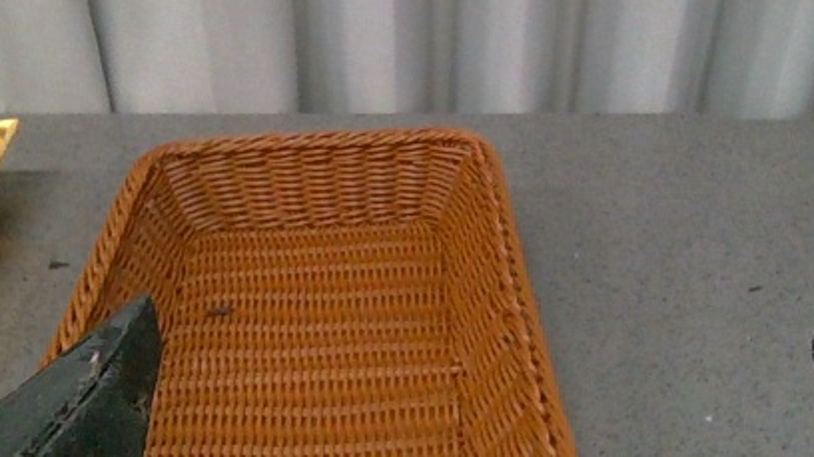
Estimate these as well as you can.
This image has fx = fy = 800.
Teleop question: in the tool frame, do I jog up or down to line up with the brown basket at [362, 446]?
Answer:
Down
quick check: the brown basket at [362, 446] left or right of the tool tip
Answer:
Left
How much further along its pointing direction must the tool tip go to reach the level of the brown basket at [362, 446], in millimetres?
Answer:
About 193 mm
